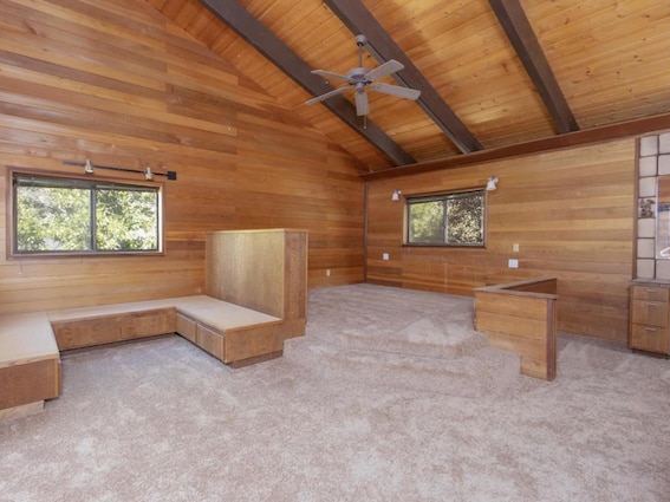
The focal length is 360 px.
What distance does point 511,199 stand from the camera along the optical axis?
541 centimetres

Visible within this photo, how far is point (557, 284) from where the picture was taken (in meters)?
4.88

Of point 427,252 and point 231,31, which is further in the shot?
point 427,252

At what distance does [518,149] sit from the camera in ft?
17.0

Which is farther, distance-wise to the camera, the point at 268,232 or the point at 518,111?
the point at 518,111

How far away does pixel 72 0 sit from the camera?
4161 millimetres

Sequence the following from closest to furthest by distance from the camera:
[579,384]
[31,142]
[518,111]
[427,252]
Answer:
[579,384]
[31,142]
[518,111]
[427,252]

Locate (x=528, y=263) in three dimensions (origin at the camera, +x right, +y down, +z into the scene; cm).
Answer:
(272, 18, 523)

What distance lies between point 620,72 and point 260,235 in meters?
4.20

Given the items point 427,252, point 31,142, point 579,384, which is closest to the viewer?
point 579,384

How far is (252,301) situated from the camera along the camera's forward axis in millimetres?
4170

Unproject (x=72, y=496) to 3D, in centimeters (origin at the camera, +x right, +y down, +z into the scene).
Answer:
(-129, 121, 173)

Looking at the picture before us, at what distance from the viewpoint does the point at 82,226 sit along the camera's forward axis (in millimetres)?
4332

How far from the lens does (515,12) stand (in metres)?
3.52

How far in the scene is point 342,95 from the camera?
219 inches

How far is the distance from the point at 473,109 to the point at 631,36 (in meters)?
1.76

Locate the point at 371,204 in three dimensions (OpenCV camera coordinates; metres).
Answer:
(0.72, -0.92, 7.31)

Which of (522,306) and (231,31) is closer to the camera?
(522,306)

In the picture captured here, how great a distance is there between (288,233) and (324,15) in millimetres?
2764

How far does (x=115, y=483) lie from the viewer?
1.83m

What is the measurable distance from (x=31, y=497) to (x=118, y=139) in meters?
4.01

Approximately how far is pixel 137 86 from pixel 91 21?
821 millimetres

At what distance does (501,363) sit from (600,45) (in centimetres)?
331
